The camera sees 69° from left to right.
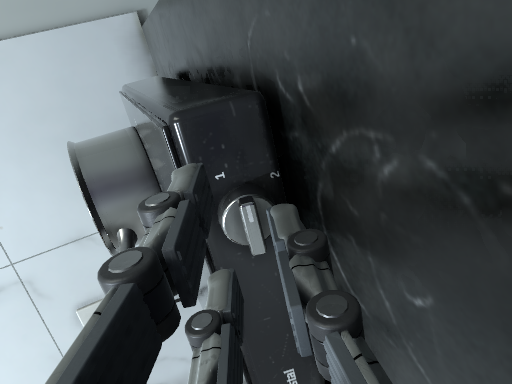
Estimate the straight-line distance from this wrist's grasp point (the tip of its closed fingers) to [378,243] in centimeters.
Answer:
5.9

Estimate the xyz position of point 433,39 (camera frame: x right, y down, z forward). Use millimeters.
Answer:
(49, -42, 104)

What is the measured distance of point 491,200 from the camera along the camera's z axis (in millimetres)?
105

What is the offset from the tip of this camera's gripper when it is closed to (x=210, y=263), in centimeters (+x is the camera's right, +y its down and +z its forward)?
(-2.6, 1.9, 8.2)

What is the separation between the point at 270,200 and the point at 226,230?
0.097 ft

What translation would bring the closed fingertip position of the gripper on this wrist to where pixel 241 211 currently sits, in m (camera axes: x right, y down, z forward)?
(-0.005, -0.016, 0.041)

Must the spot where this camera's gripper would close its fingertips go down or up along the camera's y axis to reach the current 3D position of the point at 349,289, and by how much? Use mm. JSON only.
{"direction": "down", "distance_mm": 29}

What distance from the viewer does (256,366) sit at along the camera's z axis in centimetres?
26.8

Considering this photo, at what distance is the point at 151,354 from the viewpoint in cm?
8.6

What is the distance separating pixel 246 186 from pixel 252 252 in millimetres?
37

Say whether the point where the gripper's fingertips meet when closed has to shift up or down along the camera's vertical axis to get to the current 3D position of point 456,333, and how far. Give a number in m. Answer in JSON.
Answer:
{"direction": "down", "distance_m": 0.027}

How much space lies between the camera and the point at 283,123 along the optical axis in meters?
0.21

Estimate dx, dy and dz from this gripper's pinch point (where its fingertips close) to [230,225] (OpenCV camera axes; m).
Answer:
(-0.011, -0.008, 0.054)

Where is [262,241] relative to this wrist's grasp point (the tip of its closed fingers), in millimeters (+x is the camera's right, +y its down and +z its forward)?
(6, 1, 49)

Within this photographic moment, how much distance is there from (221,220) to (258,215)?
0.02m

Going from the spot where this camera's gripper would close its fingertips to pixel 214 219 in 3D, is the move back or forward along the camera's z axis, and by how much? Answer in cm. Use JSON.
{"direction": "forward", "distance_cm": 6.8}

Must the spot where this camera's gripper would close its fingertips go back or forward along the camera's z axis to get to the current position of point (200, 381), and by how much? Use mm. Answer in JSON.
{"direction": "back", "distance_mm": 28}

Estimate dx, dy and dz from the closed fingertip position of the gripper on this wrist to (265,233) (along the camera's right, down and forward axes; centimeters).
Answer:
(0.8, -0.3, 6.0)

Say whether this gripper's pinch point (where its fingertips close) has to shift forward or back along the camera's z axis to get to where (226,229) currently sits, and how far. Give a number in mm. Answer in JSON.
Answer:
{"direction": "forward", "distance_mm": 55}

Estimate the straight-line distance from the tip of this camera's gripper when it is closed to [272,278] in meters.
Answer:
0.10
